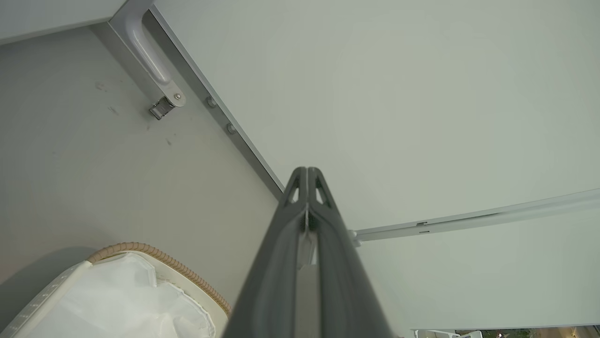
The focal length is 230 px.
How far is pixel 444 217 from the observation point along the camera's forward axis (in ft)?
2.556

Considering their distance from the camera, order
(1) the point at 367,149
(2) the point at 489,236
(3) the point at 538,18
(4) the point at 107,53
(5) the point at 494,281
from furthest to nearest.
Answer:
(5) the point at 494,281
(2) the point at 489,236
(1) the point at 367,149
(4) the point at 107,53
(3) the point at 538,18

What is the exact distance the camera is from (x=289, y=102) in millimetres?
617

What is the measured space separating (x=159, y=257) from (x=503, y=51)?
29.11 inches

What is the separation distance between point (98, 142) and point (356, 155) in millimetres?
616

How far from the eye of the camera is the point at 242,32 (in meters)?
0.529

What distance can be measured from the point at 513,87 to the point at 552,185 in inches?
14.66

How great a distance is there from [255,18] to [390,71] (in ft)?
1.073

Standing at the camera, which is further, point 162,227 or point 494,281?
point 494,281

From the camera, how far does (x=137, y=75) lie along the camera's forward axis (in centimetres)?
53.0

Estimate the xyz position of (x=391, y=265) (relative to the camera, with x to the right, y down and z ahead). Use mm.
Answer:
(404, 471, 1014)

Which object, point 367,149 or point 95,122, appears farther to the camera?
point 367,149

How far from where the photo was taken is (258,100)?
631mm

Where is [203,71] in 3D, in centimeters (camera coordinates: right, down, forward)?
(-26.1, -23.7, 60.8)

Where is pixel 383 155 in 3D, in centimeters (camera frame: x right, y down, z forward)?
(24.1, -1.3, 66.9)

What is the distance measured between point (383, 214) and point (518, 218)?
428mm

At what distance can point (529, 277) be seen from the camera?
0.889 meters

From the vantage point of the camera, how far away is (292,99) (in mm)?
611

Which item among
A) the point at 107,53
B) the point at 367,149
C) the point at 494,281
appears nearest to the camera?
the point at 107,53

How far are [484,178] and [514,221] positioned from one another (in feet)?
0.809

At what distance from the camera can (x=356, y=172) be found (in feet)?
2.386

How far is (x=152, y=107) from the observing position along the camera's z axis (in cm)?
50.1

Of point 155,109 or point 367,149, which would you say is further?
point 367,149
